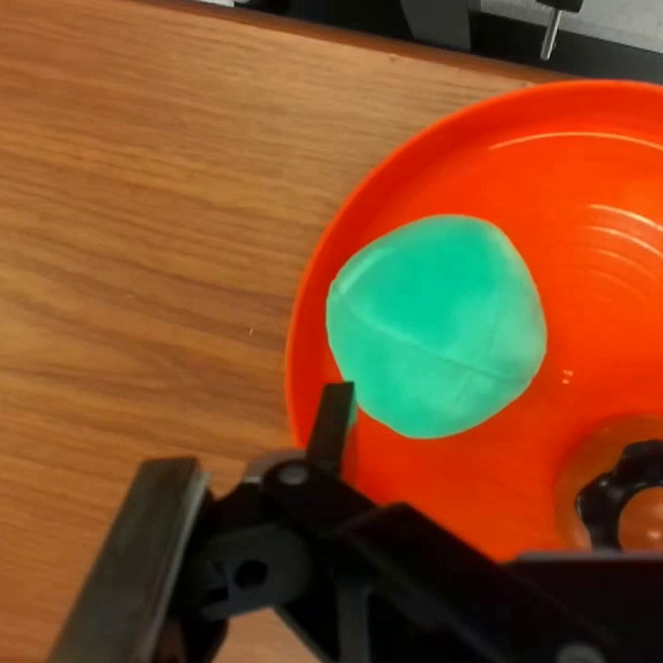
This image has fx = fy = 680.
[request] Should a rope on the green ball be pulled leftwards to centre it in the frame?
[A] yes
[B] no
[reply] A
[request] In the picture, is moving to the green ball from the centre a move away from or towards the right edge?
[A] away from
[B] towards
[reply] B
